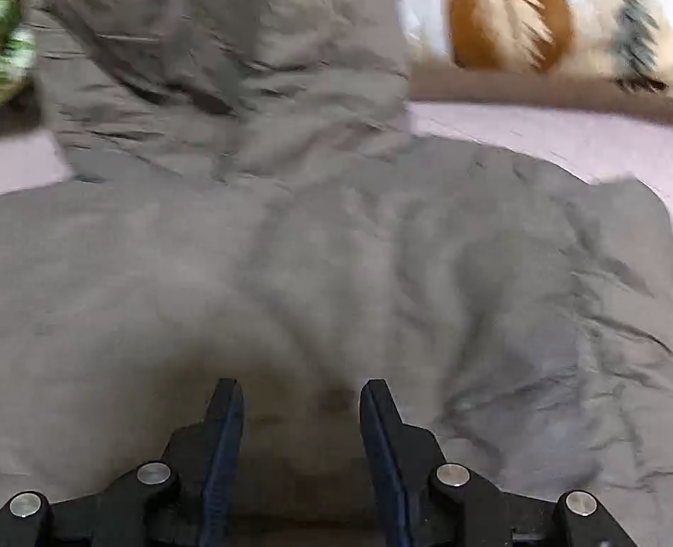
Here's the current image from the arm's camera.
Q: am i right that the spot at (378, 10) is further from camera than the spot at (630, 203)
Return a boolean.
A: True
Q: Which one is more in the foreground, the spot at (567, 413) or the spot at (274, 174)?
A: Looks like the spot at (567, 413).
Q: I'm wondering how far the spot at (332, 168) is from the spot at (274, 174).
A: Just about 35 mm.
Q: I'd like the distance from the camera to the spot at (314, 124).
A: Close to 250 mm.
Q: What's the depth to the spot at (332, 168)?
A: 252 mm from the camera.
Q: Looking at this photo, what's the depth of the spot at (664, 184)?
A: Its depth is about 281 mm.
